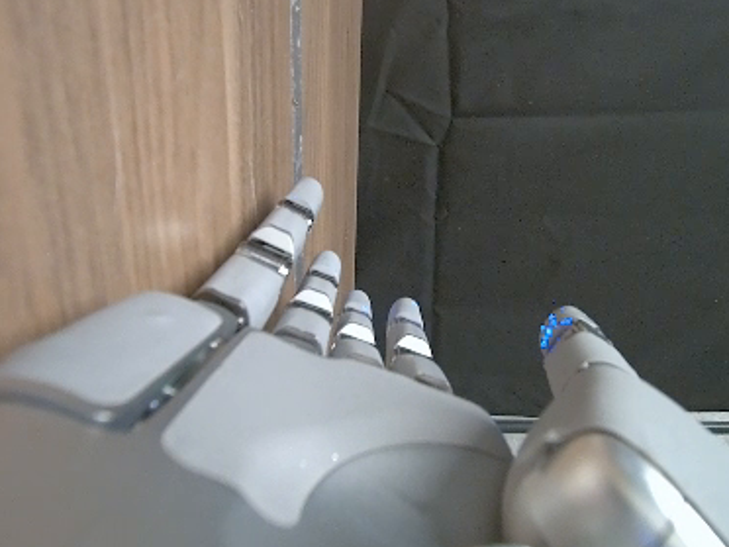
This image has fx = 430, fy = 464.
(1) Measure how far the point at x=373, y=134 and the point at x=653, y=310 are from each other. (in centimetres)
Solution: 40.3 centimetres
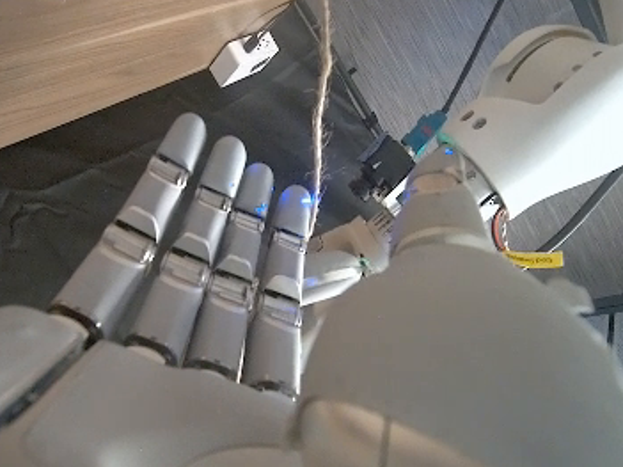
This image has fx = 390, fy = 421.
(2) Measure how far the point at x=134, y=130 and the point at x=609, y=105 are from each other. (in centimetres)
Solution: 61.5 centimetres
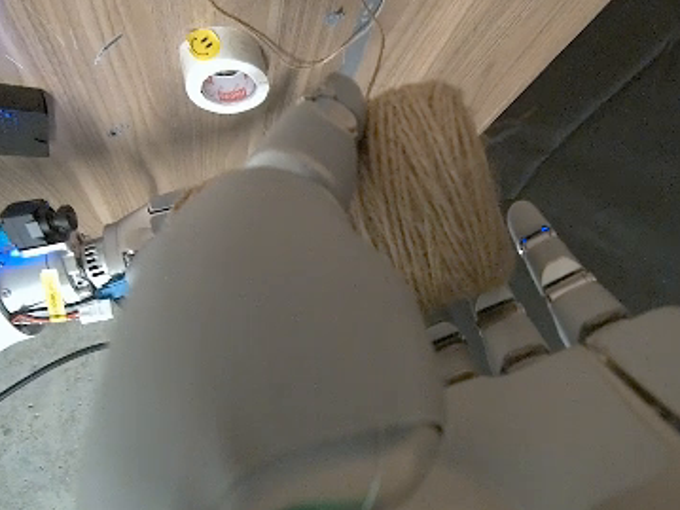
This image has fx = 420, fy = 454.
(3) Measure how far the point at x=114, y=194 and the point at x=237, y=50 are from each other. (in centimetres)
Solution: 28.2 centimetres
